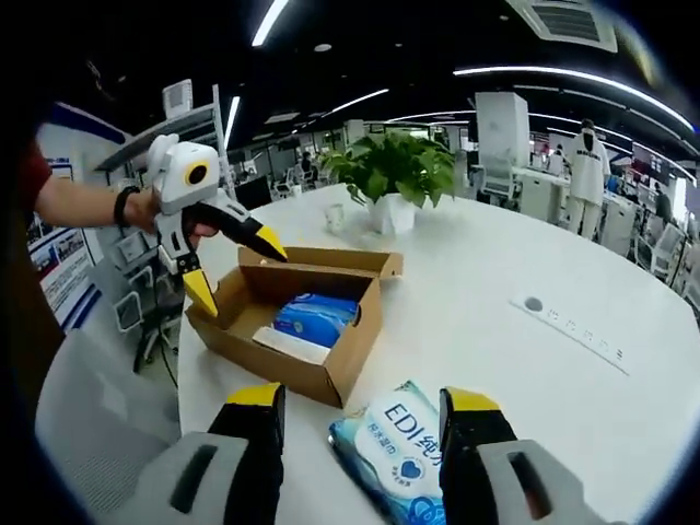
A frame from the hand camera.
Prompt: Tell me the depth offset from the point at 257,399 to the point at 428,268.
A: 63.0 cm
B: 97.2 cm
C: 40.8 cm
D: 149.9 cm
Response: C: 40.8 cm

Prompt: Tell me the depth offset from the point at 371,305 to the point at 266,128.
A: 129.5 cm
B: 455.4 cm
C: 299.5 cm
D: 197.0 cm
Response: B: 455.4 cm

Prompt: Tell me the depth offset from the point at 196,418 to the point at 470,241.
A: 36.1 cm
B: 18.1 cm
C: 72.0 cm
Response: A: 36.1 cm

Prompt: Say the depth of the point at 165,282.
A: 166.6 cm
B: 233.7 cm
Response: A: 166.6 cm

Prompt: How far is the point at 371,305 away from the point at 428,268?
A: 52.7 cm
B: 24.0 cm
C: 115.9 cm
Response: B: 24.0 cm

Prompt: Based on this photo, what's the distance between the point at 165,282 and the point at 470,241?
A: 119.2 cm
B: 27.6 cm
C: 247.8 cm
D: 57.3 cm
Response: C: 247.8 cm

